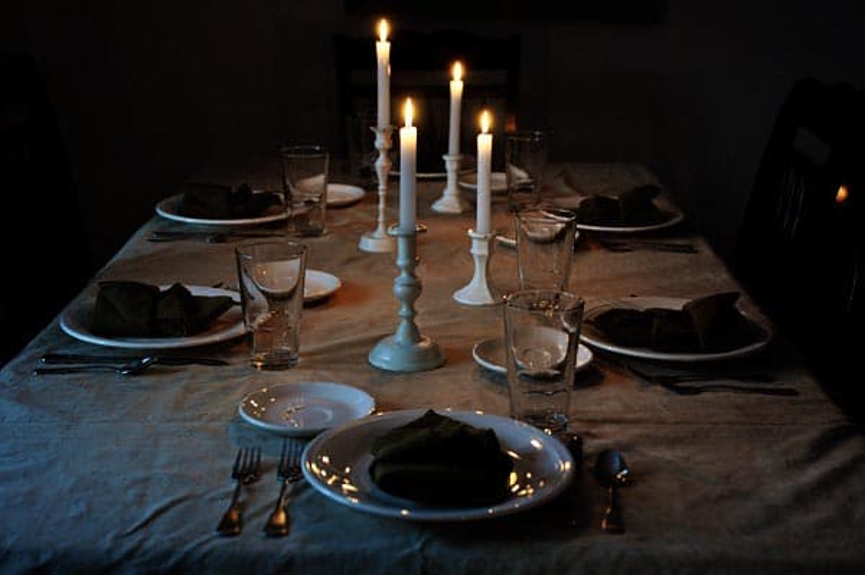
is the white dinner plate at (361, 493) further away than 3 ft from cam
(A) No (B) Yes
B
How far off is the tall glass tumbler at (542, 356) from the white dinner plate at (361, 493)?
(A) 0.9 ft (B) 3.3 ft (C) 0.5 ft (D) 1.7 ft
A
Depth reading at the butter knife at (130, 359)?
(A) 12.3 ft (B) 6.5 ft
B
